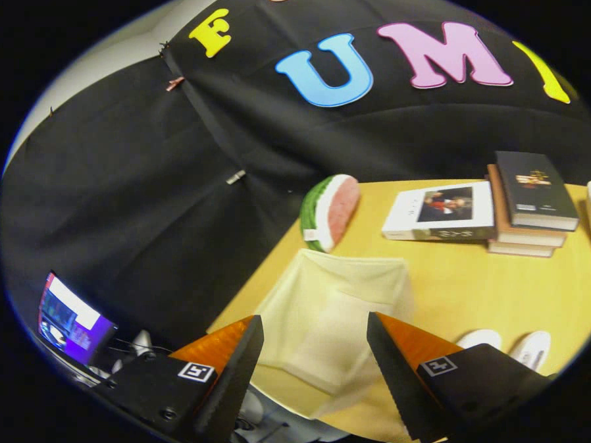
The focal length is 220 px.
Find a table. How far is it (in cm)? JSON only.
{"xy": [480, 281], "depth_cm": 31.7}
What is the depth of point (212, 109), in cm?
83.4
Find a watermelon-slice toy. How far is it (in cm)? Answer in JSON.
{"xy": [330, 212], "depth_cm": 57.4}
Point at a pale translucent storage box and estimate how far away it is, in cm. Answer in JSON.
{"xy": [334, 314], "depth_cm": 42.2}
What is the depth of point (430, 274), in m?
0.395
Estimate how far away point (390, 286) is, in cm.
33.1
